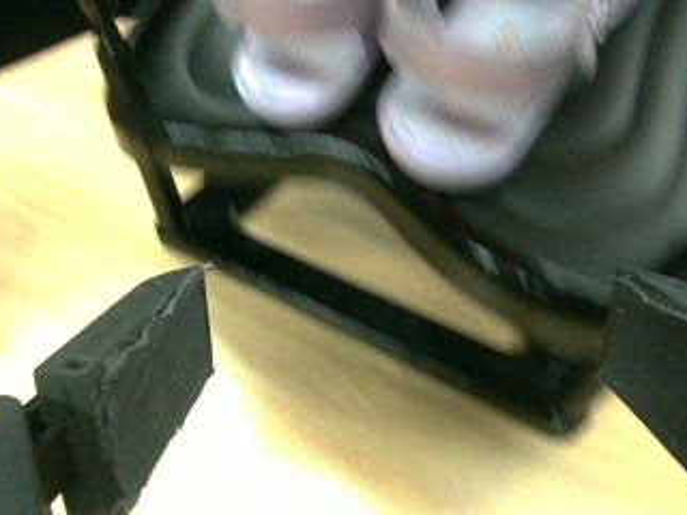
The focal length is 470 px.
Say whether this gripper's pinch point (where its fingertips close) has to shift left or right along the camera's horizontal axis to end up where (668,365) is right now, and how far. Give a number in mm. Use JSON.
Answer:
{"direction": "right", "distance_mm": 40}

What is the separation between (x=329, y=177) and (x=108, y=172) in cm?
24.5

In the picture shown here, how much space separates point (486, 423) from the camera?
22.8 centimetres

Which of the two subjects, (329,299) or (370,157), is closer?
(370,157)

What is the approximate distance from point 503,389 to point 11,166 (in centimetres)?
37.7

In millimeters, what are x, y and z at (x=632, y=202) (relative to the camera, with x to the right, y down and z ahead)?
(106, -20, 165)

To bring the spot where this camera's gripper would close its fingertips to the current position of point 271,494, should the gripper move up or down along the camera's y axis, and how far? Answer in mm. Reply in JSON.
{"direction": "down", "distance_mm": 99}

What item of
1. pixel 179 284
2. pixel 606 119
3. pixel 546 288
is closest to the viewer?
pixel 179 284

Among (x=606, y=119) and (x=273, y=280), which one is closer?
(x=606, y=119)

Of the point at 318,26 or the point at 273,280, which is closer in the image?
the point at 318,26

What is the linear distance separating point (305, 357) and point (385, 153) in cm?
12.8

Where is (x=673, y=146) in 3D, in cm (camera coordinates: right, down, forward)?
(12.4, -4.2, 16.8)

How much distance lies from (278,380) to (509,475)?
0.399 ft

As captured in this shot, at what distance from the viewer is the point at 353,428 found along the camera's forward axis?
22.8cm

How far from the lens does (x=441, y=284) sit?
28.8cm

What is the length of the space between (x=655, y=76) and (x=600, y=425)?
0.539ft

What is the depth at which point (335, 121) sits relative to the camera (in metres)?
0.183

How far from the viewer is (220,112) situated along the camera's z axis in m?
0.210

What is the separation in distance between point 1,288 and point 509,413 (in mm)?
294

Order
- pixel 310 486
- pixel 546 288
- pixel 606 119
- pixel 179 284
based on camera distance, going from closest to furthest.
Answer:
pixel 179 284, pixel 546 288, pixel 606 119, pixel 310 486

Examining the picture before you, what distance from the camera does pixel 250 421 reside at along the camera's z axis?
230 mm

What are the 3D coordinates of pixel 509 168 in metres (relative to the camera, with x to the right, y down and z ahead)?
(0.063, -0.034, 0.173)

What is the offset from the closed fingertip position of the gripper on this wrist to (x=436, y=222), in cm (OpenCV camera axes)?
(1.9, -1.9, 5.4)

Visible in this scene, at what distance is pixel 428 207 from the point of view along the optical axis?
168 mm

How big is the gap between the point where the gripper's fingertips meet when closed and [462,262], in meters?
0.058

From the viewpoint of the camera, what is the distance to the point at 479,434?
22.5cm

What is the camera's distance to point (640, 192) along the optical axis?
0.542ft
